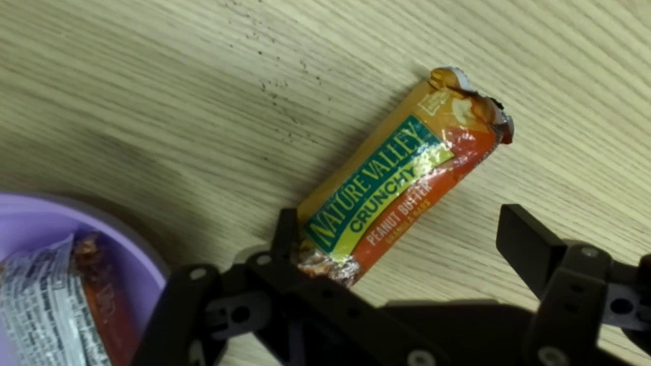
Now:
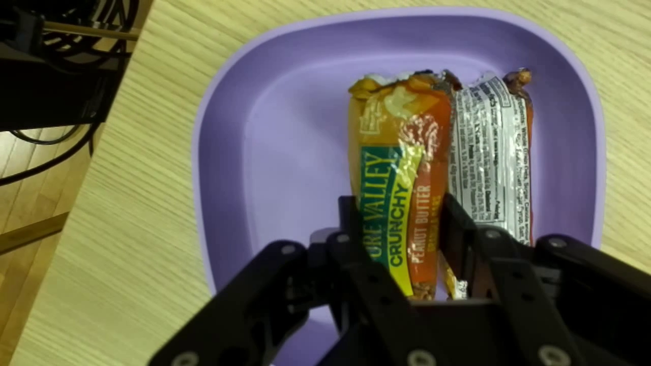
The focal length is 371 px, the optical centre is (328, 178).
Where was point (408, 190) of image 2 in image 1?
moved
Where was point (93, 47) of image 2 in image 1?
out of view
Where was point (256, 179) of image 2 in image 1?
out of view
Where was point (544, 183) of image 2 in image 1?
hidden
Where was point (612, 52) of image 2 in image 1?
[211, 191]
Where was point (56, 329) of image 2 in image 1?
out of view
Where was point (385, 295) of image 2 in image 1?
on the gripper
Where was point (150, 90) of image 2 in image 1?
out of view
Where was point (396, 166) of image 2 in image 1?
moved
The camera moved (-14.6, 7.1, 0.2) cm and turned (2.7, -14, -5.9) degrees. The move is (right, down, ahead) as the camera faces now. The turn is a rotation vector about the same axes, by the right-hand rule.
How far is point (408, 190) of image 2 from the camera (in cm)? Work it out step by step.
In image 1: it moved, so can't triangulate
Estimated depth ~ 14.6 cm
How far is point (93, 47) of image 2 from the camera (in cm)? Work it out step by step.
In image 1: out of view, so can't triangulate
Estimated depth ~ 33.4 cm
